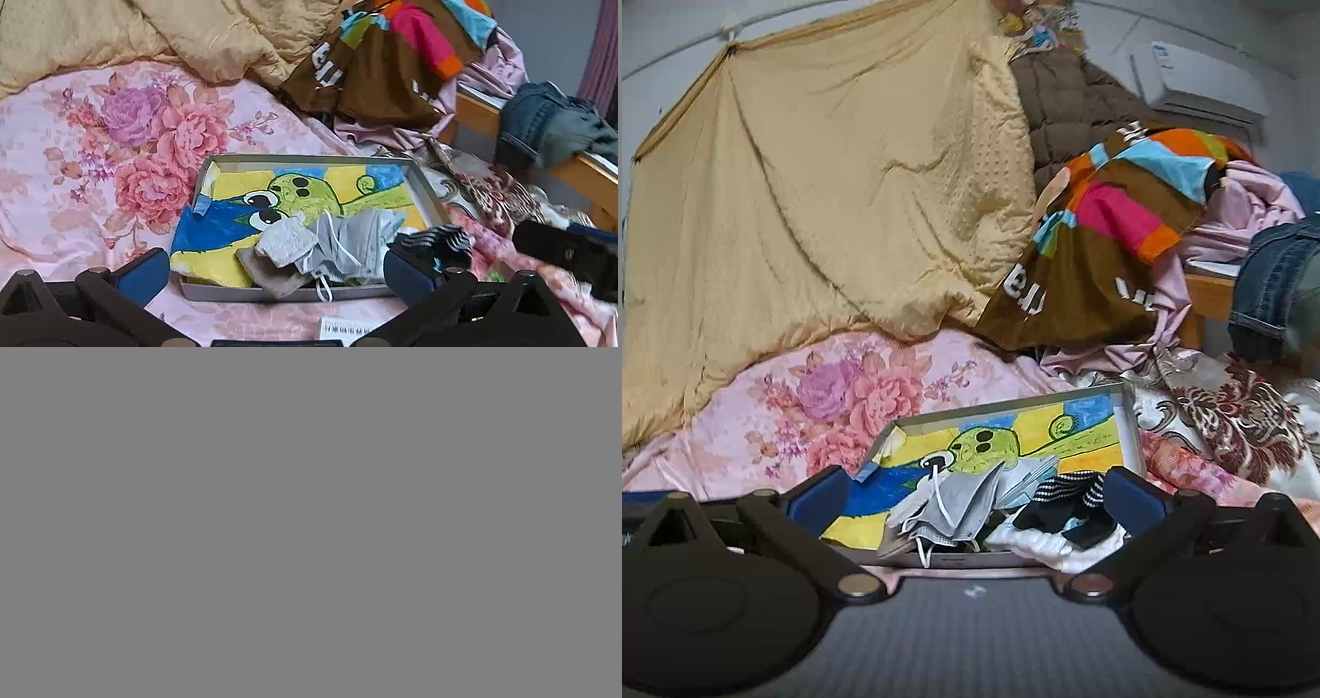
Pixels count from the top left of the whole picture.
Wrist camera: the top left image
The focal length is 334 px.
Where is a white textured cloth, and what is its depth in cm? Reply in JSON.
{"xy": [284, 240], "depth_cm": 36.7}
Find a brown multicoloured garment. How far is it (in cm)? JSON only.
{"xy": [397, 51], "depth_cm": 57.1}
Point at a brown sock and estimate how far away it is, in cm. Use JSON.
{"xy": [269, 271], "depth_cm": 35.5}
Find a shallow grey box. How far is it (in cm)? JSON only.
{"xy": [309, 159], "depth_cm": 54.8}
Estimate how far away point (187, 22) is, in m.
0.630
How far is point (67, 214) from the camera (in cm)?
37.7
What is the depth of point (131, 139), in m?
0.525
